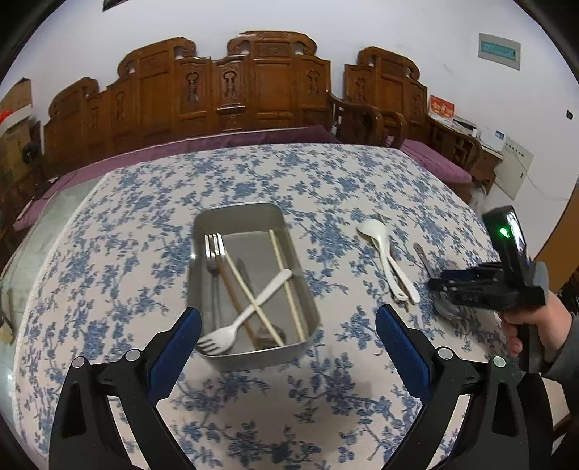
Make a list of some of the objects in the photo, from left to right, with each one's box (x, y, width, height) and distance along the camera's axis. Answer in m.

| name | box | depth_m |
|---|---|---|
| gray plastic tray | [188, 202, 132, 170] | 0.337 |
| white plastic fork | [197, 269, 96, 86] | 0.203 |
| metal fork | [204, 234, 20, 96] | 0.302 |
| wooden chopstick | [216, 256, 45, 94] | 0.280 |
| metal spoon | [236, 258, 51, 91] | 0.225 |
| carved wooden armchair | [344, 47, 138, 124] | 1.082 |
| white spoon | [357, 219, 51, 83] | 0.342 |

